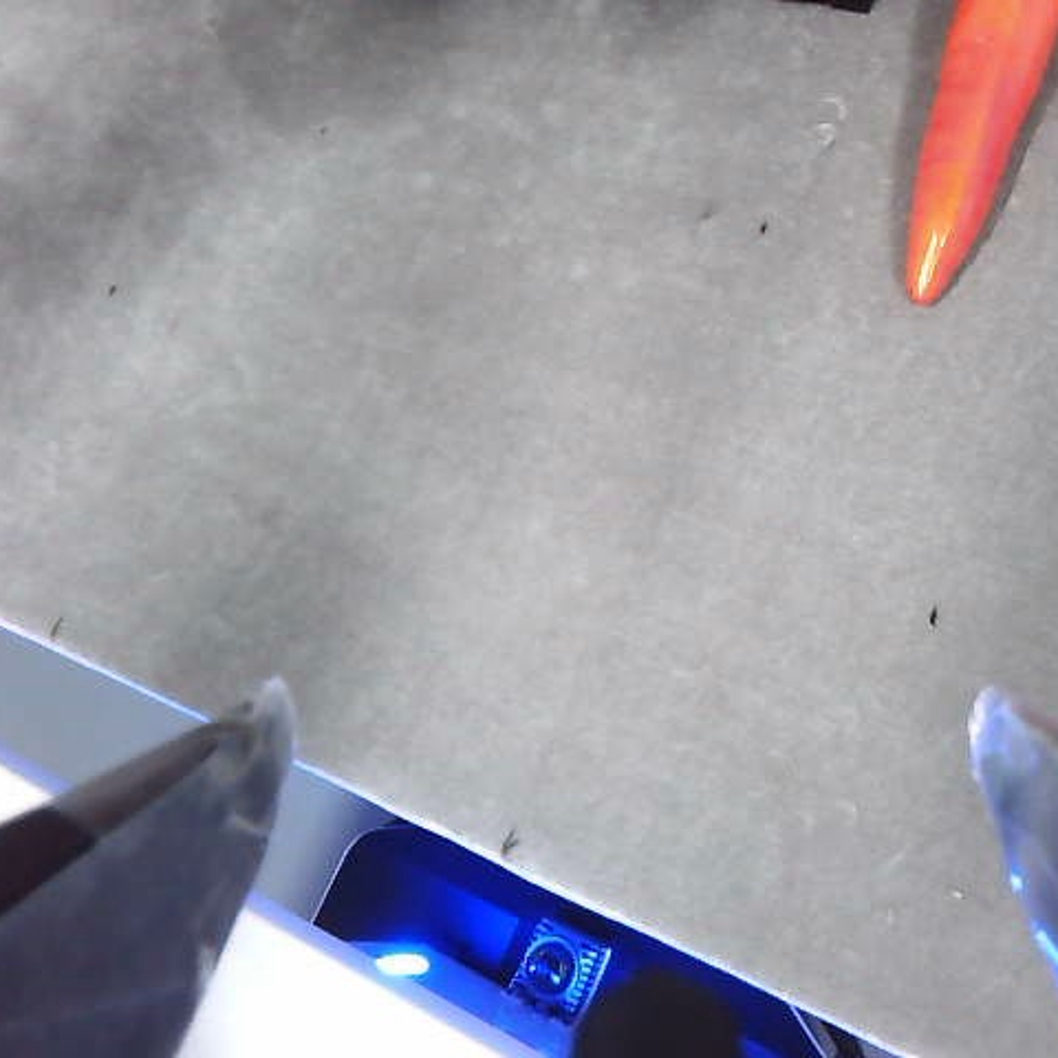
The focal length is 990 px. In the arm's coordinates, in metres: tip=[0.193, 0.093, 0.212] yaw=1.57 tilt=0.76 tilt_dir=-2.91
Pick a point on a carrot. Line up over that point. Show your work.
Carrot: pixel (999, 38)
Going straight down, the gripper lands at: (769, 830)
Gap right in the picture ~ 0.092 m
Gap up in the picture ~ 0.261 m
Picture right, in the arm's axes = (cos(yaw), sin(yaw)) = (cos(1.57), sin(1.57)) = (0.001, 1.000)
Picture up, in the arm's axes = (-sin(yaw), cos(yaw)) = (-1.000, 0.001)
Move = gap right * picture right + gap up * picture up = 0.092 * (0.001, 1.000) + 0.261 * (-1.000, 0.001) = (-0.261, 0.092) m
Goal = tip + move = (0.193, 0.093) + (-0.261, 0.092) = (-0.068, 0.185) m
Length of the move = sqrt((-0.261)**2 + 0.092**2) = 0.277 m
Lined up already (within 0.02 m)? 0.277 >= 0.02, so no
